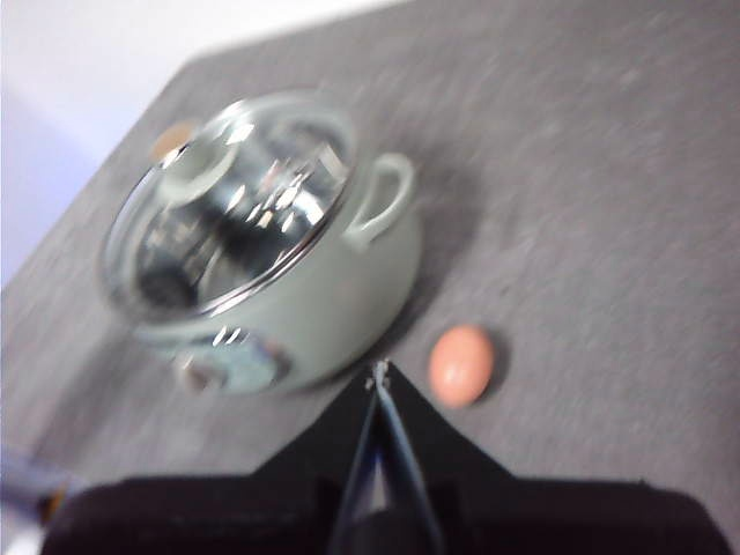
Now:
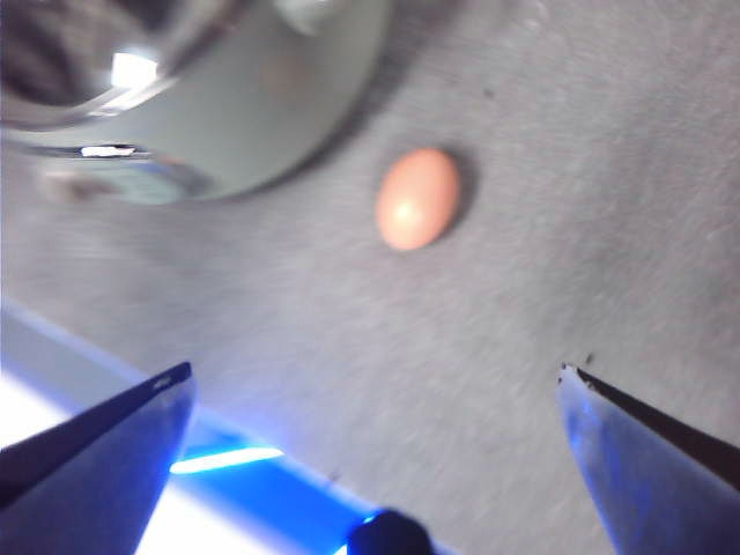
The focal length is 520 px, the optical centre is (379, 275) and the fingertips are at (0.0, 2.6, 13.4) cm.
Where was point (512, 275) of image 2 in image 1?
[553, 421]
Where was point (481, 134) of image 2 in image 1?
[503, 319]
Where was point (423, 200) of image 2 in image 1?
[466, 366]
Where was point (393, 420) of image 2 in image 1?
out of view
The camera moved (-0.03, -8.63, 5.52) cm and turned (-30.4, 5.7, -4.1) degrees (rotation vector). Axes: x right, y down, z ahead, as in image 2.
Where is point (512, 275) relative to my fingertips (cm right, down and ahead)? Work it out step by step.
In image 1: (553, 421)
Lens distortion: small
With the camera's turn undone = (553, 421) rotated by (30.4, -5.7, 4.1) degrees = (494, 148)
Disparity in y = 148 − 275 = -127 px
Pixels from centre = 148 − 275 = -127 px
Depth = (focal length × move down − pixels from centre × move ahead) ÷ disparity = (520 × (-8.63) − (-127) × 5.52) ÷ (-127) = (-4487.6 − (-701.04)) ÷ (-127) = -3786.56 ÷ (-127) = 29.8 cm
Right of the camera = (x − centre x) × depth ÷ focal length = (512 − 379) × 29.8 ÷ 520 = 7.6 cm
Down from the camera = (y − centre y) × depth ÷ focal length = (275 − 275) × 29.8 ÷ 520 = 0.0 cm
Offset = (right, down, depth) − fingertips = (7.6, 0.0, 29.8) − (0.0, 2.6, 13.4) = (7.6, -2.6, 16.4) cm
Would the fingertips close on that exact spot? no
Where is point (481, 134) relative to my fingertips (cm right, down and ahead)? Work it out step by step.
In image 1: (503, 319)
Lens distortion: small
With the camera's turn undone = (503, 319) rotated by (30.4, -5.7, 4.1) degrees = (465, 36)
Disparity in y = 36 − 134 = -98 px
Pixels from centre = 36 − 275 = -239 px
Depth = (focal length × move down − pixels from centre × move ahead) ÷ disparity = (520 × (-8.63) − (-239) × 5.52) ÷ (-98) = (-4487.6 − (-1319.28)) ÷ (-98) = -3168.32 ÷ (-98) = 32.3 cm
Right of the camera = (x − centre x) × depth ÷ focal length = (481 − 379) × 32.3 ÷ 520 = 6.3 cm
Down from the camera = (y − centre y) × depth ÷ focal length = (134 − 275) × 32.3 ÷ 520 = -8.8 cm
Offset = (right, down, depth) − fingertips = (6.3, -8.8, 32.3) − (0.0, 2.6, 13.4) = (6.3, -11.4, 18.9) cm
Would the fingertips close on that exact spot? no
